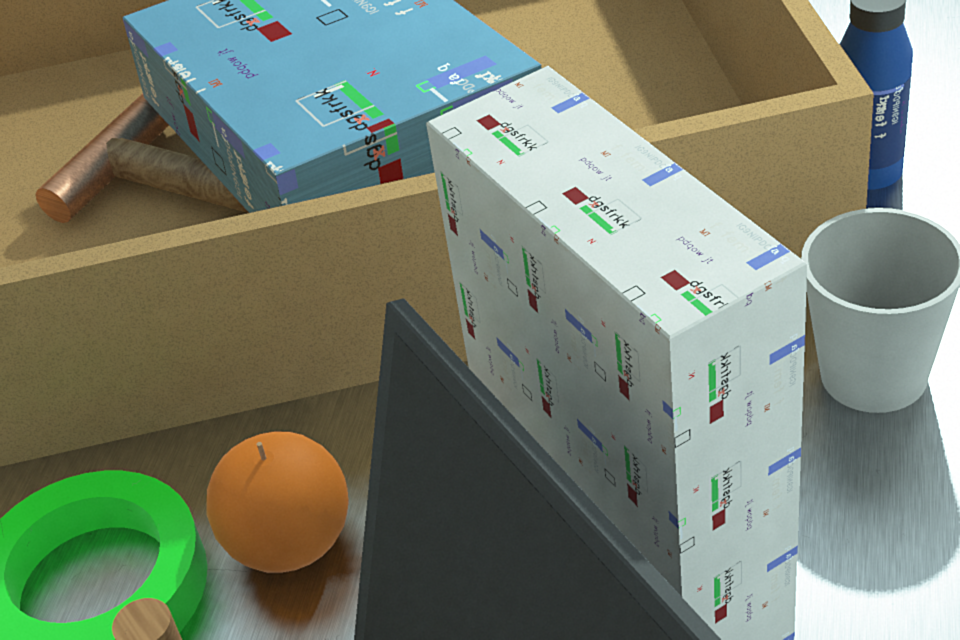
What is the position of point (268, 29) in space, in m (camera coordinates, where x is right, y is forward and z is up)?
(-0.129, 0.947, 0.177)

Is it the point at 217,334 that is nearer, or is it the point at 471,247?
the point at 471,247

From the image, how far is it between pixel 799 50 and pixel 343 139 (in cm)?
25.2

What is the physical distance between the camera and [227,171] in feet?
2.99

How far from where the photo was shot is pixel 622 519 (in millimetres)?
636

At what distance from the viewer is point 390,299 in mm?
811

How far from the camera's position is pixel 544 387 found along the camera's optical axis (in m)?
0.65

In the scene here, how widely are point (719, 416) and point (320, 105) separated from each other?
1.291 feet

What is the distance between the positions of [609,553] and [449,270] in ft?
1.06

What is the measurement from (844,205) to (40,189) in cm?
48.3

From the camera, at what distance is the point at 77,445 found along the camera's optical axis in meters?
0.84

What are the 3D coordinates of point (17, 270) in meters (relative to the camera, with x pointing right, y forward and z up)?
(-0.226, 0.762, 0.024)

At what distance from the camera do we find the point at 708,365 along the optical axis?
54.0cm

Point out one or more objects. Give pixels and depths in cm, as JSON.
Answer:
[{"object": "cup", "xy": [880, 276], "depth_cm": 80.0}, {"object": "bottle", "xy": [886, 77], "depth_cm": 86.2}]

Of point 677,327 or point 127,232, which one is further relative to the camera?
point 127,232

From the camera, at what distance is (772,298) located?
53.9cm

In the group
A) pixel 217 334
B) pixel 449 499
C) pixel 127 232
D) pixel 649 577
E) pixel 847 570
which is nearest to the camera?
pixel 649 577

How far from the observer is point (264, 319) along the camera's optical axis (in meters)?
0.80
